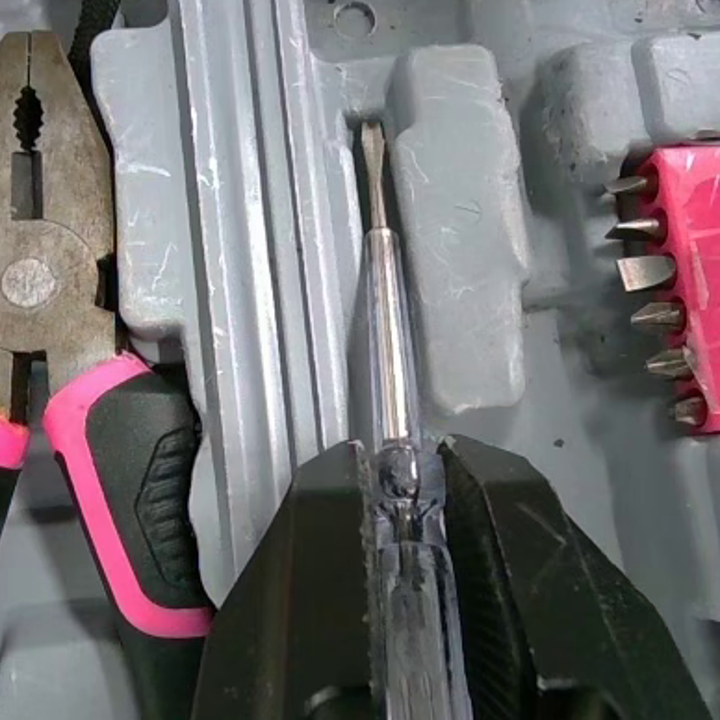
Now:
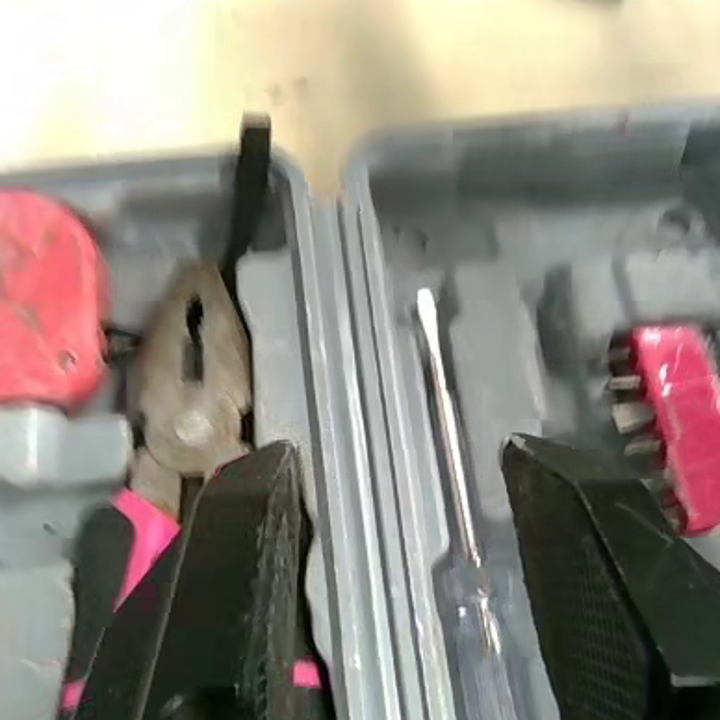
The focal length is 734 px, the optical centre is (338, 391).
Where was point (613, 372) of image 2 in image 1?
[621, 214]
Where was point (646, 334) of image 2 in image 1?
[672, 159]
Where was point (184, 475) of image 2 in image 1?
[19, 354]
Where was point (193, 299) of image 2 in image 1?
[26, 95]
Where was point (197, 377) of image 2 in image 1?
[35, 212]
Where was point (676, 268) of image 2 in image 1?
[718, 63]
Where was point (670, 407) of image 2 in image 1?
[697, 263]
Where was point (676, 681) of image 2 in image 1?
on the gripper
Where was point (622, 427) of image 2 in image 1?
[630, 288]
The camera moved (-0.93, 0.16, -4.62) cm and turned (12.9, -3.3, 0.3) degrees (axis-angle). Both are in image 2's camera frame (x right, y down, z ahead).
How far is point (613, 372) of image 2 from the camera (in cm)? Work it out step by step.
Same point in image 1: (621, 214)
Lens distortion: small
With the camera's turn undone = (621, 214) rotated by (-12.9, 3.3, -0.3) degrees = (661, 379)
Parallax in x = 661 - 613 = 48 px
Pixels from centre = 661 - 338 = 323 px
Depth = (focal length * move right - pixels from centre * move ahead) / parallax = (734 * (-0.93) - 323 * (-4.62)) / 48 = (-682.62 - (-1492.26)) / 48 = 809.64 / 48 = 16.9 cm
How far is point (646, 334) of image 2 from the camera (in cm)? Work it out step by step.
Same point in image 1: (672, 159)
Lens distortion: small
With the camera's turn undone = (672, 159) rotated by (-12.9, 3.3, -0.3) degrees = (707, 326)
Parallax in x = 707 - 646 = 61 px
Pixels from centre = 707 - 338 = 369 px
Depth = (focal length * move right - pixels from centre * move ahead) / parallax = (734 * (-0.93) - 369 * (-4.62)) / 61 = (-682.62 - (-1704.78)) / 61 = 1022.16 / 61 = 16.8 cm
